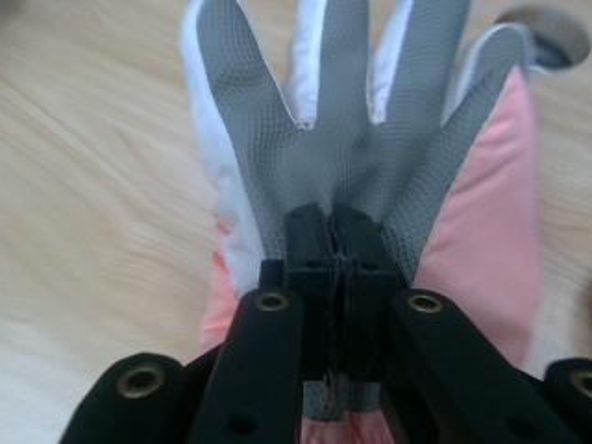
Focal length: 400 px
range to pixel (437,74): 174 mm
viewer distance to the pink glove at pixel (356,119): 167 mm
greater camera distance (pixel (121,50), pixel (332,420)): pixel (121,50)
distance pixel (332,420) to the pink glove at pixel (356,119): 117 mm
pixel (330,37) depth value: 175 mm
pixel (383,298)/pixel (65,357) farther from lens: pixel (65,357)
measured depth of pixel (117,309): 165 mm
